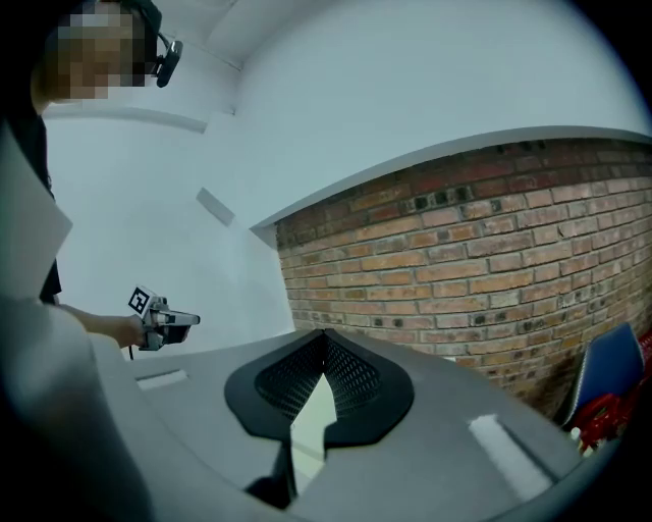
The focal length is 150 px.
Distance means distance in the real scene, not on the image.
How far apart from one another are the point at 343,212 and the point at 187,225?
0.77 meters

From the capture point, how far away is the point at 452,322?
16.41 inches

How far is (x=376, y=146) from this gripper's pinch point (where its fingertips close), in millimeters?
458

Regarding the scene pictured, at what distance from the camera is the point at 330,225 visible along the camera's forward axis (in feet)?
2.13

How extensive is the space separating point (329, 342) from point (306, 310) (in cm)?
73.9

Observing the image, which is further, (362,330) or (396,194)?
(362,330)

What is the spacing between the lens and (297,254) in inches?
30.50

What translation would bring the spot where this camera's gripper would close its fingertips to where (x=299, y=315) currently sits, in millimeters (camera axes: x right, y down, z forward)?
(-151, 280, 719)

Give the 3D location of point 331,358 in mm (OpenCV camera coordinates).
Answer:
(3, 70, 94)

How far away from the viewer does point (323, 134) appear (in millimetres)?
437

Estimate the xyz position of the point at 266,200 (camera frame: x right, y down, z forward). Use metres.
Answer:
(-0.266, -0.246, 0.628)

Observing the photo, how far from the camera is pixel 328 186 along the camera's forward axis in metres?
0.46

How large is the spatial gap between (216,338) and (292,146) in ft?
3.09

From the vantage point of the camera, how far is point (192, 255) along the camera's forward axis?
61.9 centimetres

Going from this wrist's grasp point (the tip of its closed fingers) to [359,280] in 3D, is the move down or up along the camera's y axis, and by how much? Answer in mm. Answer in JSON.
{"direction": "down", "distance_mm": 45}

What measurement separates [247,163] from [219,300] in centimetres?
72.0

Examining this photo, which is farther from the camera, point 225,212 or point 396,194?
point 225,212

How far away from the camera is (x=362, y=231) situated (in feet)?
1.89

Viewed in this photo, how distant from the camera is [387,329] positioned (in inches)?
21.81

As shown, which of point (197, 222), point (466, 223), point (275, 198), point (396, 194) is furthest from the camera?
point (197, 222)

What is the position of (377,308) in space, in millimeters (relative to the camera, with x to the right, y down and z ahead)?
(198, 204, 571)

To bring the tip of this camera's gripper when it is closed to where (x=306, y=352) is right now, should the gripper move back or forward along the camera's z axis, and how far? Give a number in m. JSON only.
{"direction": "back", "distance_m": 0.019}

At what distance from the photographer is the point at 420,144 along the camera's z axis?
299mm

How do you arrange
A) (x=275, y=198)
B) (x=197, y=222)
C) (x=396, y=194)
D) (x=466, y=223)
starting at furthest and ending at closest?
(x=197, y=222)
(x=275, y=198)
(x=396, y=194)
(x=466, y=223)

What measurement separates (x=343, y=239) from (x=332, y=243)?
56 millimetres

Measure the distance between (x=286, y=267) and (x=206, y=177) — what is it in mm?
630
